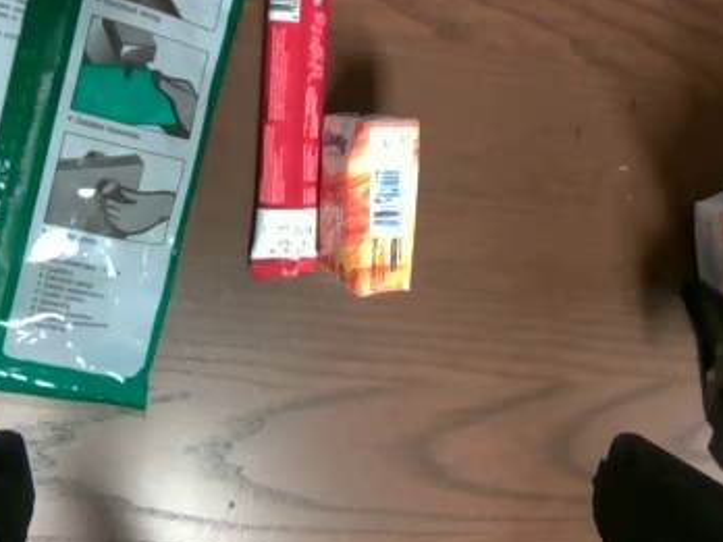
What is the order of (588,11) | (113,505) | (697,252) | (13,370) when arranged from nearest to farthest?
(13,370)
(113,505)
(588,11)
(697,252)

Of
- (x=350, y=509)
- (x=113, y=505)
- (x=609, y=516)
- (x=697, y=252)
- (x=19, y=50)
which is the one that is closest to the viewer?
(x=609, y=516)

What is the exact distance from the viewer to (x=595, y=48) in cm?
36.0

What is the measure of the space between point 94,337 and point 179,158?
0.282 feet

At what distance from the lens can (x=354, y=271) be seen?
288mm

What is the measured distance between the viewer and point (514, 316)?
0.385 metres

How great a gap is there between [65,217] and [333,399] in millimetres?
165

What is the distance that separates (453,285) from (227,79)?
6.29 inches

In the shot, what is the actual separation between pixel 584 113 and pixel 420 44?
0.341 feet

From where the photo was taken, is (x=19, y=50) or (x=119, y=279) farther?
(x=119, y=279)

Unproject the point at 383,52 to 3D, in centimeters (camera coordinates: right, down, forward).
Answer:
(1.0, -10.4, 31.7)

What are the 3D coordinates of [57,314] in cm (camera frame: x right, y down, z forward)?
(-12.9, 1.9, 27.7)

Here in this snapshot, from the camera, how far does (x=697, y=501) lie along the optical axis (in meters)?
0.077

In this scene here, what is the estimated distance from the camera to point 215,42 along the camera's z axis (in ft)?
0.913

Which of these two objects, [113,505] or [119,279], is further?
[113,505]

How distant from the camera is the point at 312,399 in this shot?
0.352 meters

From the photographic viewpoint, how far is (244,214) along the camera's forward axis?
0.312 m

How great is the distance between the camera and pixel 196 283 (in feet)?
1.026

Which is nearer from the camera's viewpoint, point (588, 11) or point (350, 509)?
point (588, 11)

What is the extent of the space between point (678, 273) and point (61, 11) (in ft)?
1.203

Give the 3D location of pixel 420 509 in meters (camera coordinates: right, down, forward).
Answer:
(0.033, 0.136, 0.396)

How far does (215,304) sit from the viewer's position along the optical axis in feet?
1.046

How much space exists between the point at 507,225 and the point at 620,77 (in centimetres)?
10.1
